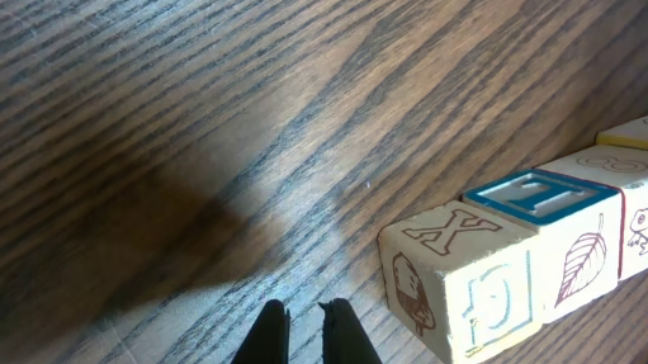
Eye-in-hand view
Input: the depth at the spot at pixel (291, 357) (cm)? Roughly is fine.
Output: 12 cm
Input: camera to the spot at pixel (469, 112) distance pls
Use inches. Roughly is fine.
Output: 5 in
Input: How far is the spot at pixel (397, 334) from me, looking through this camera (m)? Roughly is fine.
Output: 0.14 m
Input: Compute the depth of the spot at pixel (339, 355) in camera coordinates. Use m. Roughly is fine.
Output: 0.07 m
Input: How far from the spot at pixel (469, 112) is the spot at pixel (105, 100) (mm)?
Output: 98 mm
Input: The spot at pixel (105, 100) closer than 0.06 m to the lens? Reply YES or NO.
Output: NO
